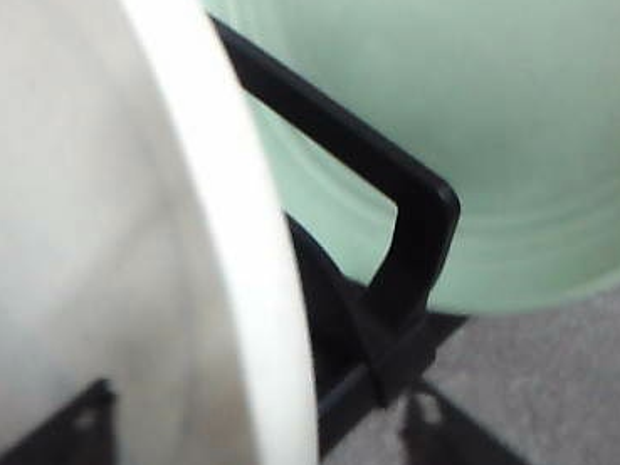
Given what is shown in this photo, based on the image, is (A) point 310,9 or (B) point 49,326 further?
(A) point 310,9

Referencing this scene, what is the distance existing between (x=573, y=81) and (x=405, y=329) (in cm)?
8.4

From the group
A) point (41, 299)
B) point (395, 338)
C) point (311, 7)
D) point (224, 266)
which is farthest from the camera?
point (311, 7)

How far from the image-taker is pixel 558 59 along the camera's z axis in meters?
0.210

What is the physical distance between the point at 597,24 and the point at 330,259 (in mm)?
100

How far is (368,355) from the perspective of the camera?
0.745 feet

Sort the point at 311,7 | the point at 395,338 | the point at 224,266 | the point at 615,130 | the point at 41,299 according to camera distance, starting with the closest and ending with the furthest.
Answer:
the point at 224,266 < the point at 41,299 < the point at 615,130 < the point at 395,338 < the point at 311,7

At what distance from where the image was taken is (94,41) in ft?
0.413

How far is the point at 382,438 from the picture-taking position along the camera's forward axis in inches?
9.40

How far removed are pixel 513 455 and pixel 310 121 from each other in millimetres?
133

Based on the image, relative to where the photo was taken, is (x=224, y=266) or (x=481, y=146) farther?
(x=481, y=146)

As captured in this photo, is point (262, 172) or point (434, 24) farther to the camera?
point (434, 24)

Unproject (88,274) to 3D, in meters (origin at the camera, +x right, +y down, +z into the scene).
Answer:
(-0.043, 0.008, 0.147)

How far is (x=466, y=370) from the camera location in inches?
9.93

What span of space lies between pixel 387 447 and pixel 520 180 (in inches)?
3.53

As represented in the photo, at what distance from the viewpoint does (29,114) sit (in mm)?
148

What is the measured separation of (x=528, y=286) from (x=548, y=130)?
0.043m

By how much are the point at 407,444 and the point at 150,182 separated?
0.059m

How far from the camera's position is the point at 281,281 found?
0.291 ft

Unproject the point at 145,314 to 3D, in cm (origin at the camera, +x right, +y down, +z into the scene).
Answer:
(-3.0, 1.5, 13.6)

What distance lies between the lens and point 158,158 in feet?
0.404

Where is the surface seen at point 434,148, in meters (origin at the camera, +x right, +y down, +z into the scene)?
(0.039, -0.027, 0.243)

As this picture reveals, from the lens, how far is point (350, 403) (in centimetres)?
23.0
